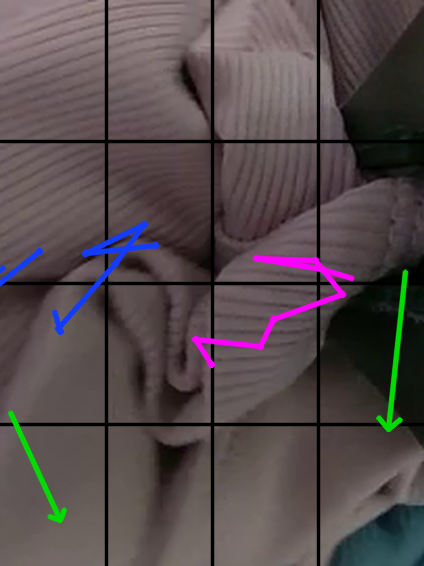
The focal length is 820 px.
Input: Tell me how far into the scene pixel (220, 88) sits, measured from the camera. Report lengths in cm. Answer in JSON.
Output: {"value_cm": 15.5}
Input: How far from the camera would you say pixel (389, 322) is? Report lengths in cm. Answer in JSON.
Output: {"value_cm": 9.4}
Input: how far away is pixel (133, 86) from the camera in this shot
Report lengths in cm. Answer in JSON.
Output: {"value_cm": 15.1}
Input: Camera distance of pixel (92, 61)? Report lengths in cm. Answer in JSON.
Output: {"value_cm": 14.9}
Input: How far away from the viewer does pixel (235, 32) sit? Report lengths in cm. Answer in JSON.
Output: {"value_cm": 16.2}
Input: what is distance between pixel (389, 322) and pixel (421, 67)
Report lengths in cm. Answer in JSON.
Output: {"value_cm": 2.9}
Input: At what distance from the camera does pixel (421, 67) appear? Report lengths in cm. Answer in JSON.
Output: {"value_cm": 8.2}
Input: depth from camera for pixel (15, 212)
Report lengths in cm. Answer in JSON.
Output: {"value_cm": 15.0}
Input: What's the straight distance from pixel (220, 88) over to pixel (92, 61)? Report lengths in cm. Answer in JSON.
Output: {"value_cm": 2.5}
